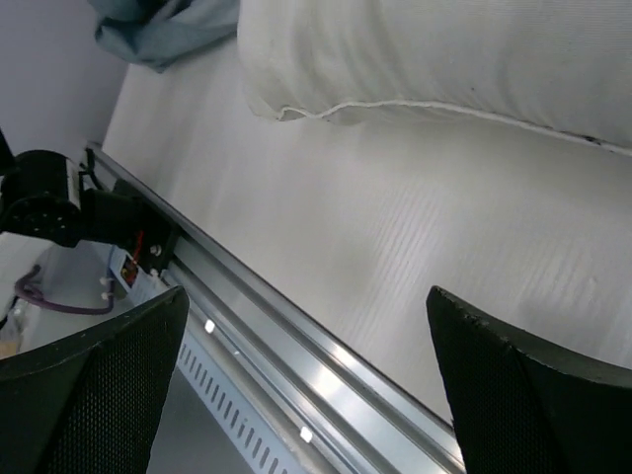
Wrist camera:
At what distance from the camera does the point at (557,245) appear, in m?
0.192 metres

How far back from the lens is the point at (205,353), in m?
0.362 metres

For this image, determine the depth of the point at (26,438). (in m)
0.065 metres

I'd like the distance from the camera to the point at (462,427). (in m)
0.115 metres

What is the depth value of the point at (229,381), in m?
0.334 metres

From where this photo was taken, how far away is the point at (285,314), in m?
0.305 metres

what depth is the point at (595,294) at
(in m)
0.179 metres

